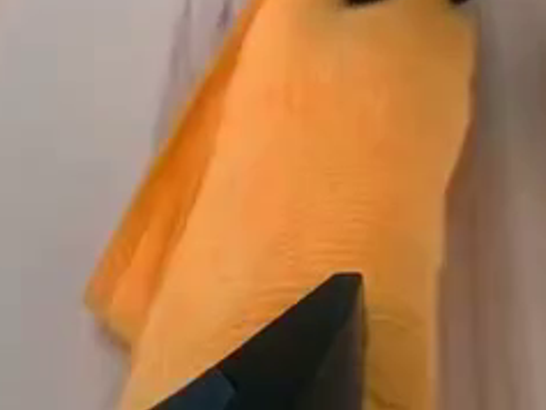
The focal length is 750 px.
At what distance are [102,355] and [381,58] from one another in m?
0.09

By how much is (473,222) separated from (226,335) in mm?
68

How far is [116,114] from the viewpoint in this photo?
0.582 ft

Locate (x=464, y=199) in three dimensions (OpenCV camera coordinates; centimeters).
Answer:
(4.7, -0.1, 17.7)

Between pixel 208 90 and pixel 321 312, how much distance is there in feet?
0.34

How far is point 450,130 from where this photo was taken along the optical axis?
179 mm

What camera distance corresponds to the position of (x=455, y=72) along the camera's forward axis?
0.19 metres

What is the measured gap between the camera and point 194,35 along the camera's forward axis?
192 millimetres

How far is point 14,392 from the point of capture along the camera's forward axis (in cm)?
14.4

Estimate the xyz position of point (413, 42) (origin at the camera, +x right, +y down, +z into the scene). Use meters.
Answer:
(0.036, -0.042, 0.187)

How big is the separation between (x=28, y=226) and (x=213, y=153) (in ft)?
0.13

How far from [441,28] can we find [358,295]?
11.7 centimetres

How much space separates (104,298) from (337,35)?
0.273 ft

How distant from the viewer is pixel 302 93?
0.571 feet

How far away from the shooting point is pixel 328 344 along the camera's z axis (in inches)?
3.17

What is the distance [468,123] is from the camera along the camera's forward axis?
18.8cm

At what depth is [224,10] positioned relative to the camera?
0.651ft

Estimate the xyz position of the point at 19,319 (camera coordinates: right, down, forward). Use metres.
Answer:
(-0.047, 0.021, 0.151)
